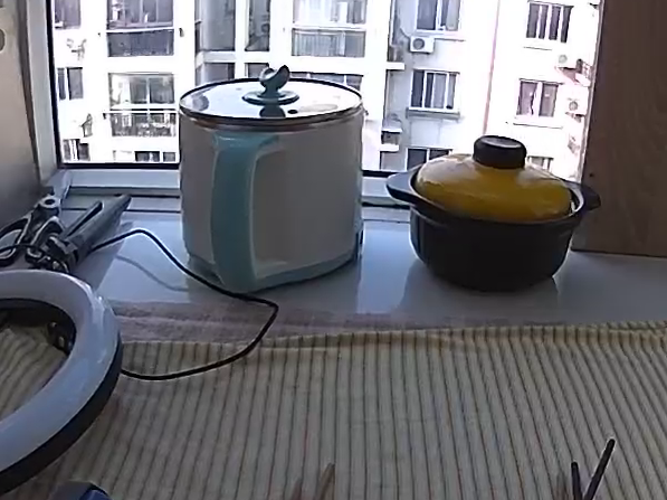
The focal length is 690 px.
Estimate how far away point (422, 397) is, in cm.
47.7
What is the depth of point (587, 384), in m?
0.499
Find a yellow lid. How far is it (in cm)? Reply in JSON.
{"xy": [487, 184], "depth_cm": 59.7}
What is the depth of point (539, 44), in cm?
72.5
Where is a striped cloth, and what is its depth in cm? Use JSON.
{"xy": [444, 431], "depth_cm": 44.7}
